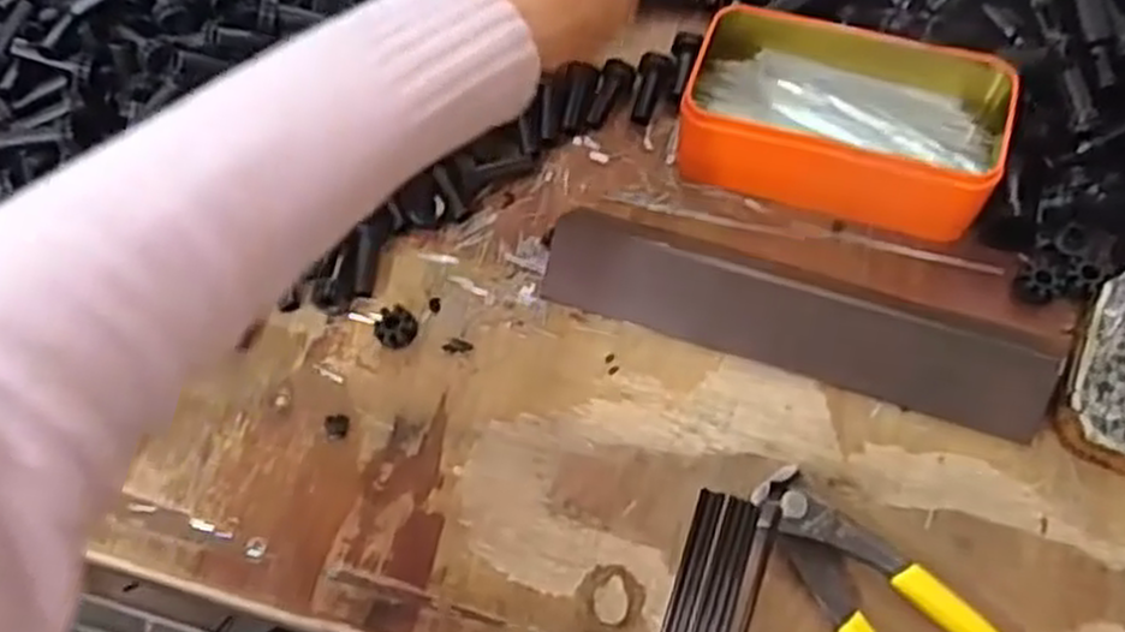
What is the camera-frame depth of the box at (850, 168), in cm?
45.2
